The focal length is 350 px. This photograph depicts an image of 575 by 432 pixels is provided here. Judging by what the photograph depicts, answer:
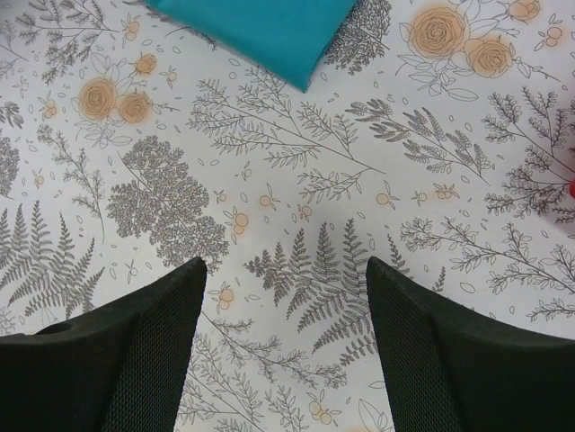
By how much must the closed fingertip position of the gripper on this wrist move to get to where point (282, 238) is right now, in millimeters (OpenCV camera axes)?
(-3, -5, 121)

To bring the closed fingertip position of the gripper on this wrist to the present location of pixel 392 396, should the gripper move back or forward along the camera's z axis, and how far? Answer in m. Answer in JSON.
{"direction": "back", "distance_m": 0.037}

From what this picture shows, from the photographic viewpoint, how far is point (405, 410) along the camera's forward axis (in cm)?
9.9

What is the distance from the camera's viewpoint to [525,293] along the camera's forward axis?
231mm

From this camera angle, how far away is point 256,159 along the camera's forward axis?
0.28 metres

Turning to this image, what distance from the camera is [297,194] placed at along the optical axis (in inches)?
10.60

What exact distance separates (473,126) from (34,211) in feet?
1.24

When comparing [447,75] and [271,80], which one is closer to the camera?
[447,75]

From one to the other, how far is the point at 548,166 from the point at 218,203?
23.5 cm

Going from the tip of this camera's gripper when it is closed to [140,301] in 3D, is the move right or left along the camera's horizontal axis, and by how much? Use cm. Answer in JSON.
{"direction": "left", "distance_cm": 3.9}

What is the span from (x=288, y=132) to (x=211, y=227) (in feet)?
0.32

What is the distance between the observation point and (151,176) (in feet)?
0.98

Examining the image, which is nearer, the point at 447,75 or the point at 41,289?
the point at 447,75

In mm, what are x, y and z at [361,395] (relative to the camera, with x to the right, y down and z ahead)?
(53, 125, 250)

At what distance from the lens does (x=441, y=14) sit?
0.25 m

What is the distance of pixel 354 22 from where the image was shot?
268mm

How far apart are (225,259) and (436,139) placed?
0.18 metres

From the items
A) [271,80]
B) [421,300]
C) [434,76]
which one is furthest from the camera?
[271,80]

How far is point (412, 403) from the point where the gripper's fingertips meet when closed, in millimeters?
72

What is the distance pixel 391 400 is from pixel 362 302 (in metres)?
0.14

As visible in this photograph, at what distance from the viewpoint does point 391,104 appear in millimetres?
258

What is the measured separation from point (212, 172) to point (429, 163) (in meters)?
0.17

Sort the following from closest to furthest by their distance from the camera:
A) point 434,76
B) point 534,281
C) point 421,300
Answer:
point 421,300 → point 534,281 → point 434,76

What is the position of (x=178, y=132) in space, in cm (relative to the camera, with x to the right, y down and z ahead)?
(-9.2, -7.3, 29.5)

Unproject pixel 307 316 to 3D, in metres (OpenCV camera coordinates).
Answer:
(0.015, 0.071, 0.262)

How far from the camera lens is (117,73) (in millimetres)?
313

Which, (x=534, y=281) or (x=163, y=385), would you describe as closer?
(x=163, y=385)
